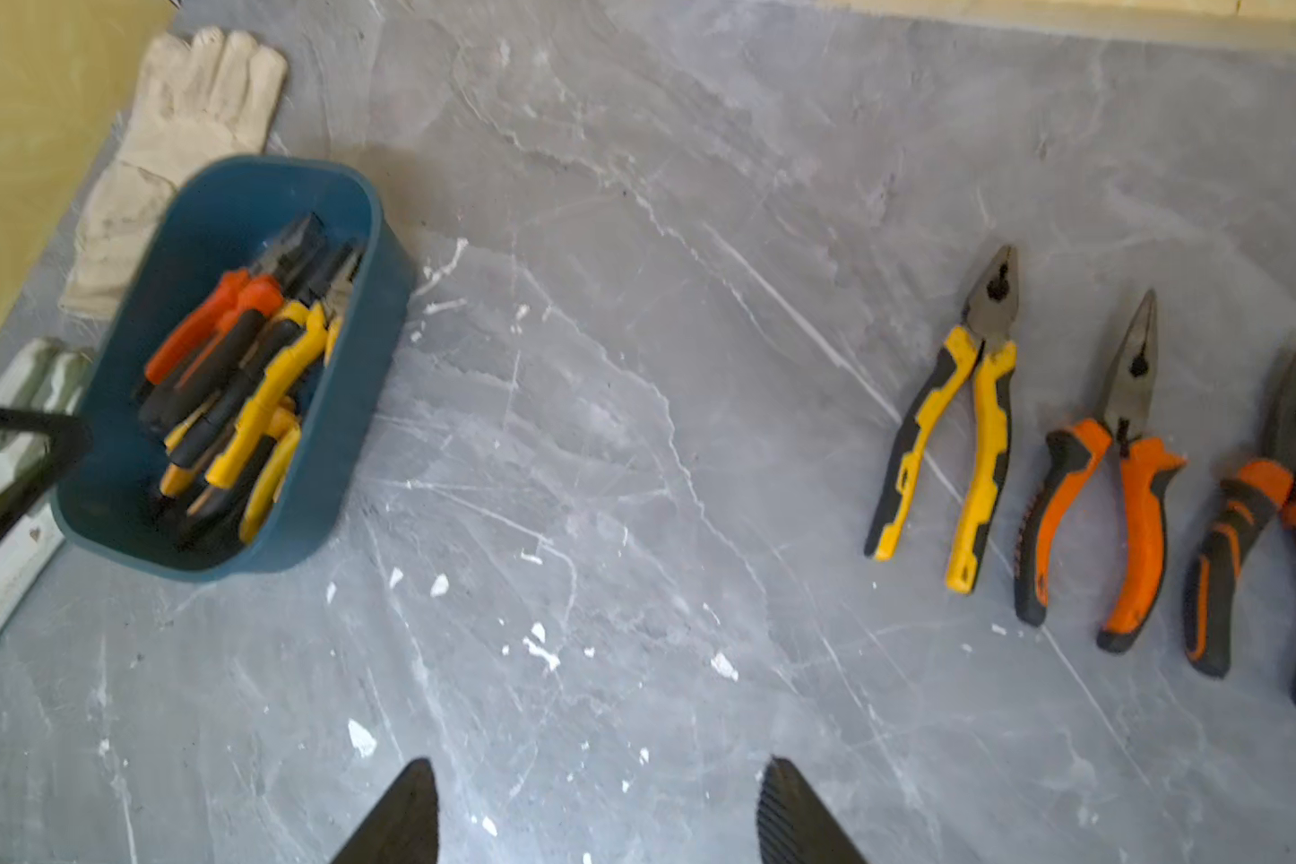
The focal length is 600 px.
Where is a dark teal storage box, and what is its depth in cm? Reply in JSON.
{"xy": [229, 211], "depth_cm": 39.8}
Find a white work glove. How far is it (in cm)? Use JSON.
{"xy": [205, 99], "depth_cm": 48.3}
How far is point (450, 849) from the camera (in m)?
0.315
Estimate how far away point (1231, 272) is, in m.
0.318
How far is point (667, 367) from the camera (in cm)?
36.2
